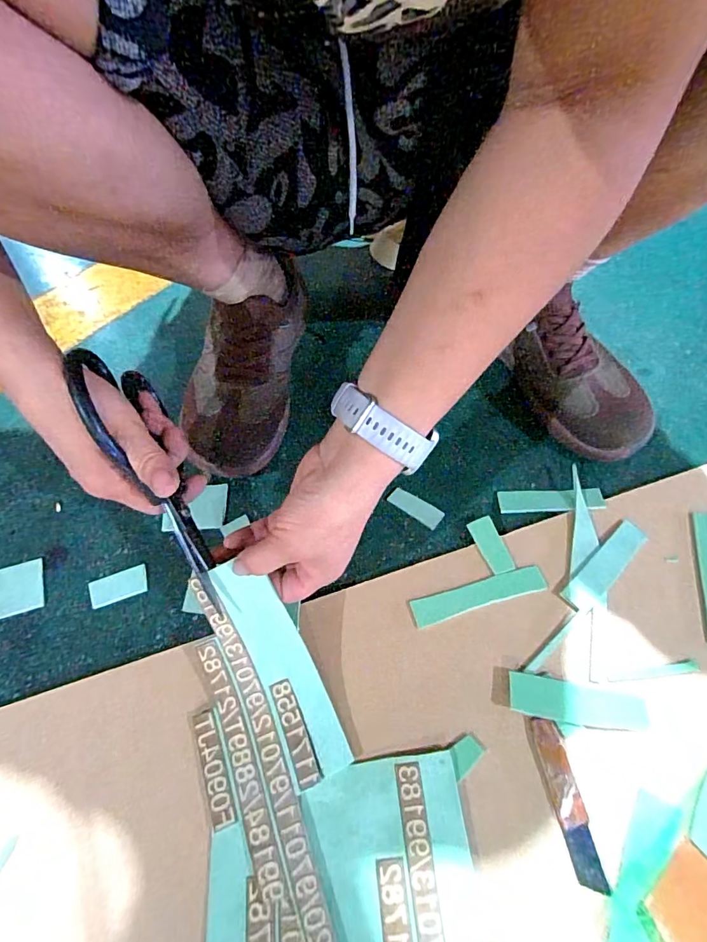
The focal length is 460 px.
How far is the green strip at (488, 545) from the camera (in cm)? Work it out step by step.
Edges: (476, 520), (506, 573)
True size across the line of sight ≈ 5.1 cm
Size in pixels = sqrt((506 - 476)^2 + (573 - 520)^2) = 61 px
Depth = focal length * true size / size in pixels = 460 * 5.1 / 61 = 38.5 cm
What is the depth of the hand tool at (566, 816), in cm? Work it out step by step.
Edges: (538, 719), (595, 892)
True size across the line of sight ≈ 11.7 cm
Size in pixels = sqrt((595 - 538)^2 + (892 - 719)^2) = 182 px
Depth = focal length * true size / size in pixels = 460 * 11.7 / 182 = 29.6 cm
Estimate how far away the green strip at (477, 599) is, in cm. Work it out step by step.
Edges: (412, 615), (543, 576)
True size across the line of sight ≈ 10.7 cm
Size in pixels = sqrt((543 - 412)^2 + (615 - 576)^2) = 137 px
Depth = focal length * true size / size in pixels = 460 * 10.7 / 137 = 35.9 cm
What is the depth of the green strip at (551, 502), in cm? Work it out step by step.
Edges: (498, 503), (604, 499)
True size across the line of sight ≈ 9.3 cm
Size in pixels = sqrt((604 - 498)^2 + (503 - 499)^2) = 106 px
Depth = focal length * true size / size in pixels = 460 * 9.3 / 106 = 40.4 cm
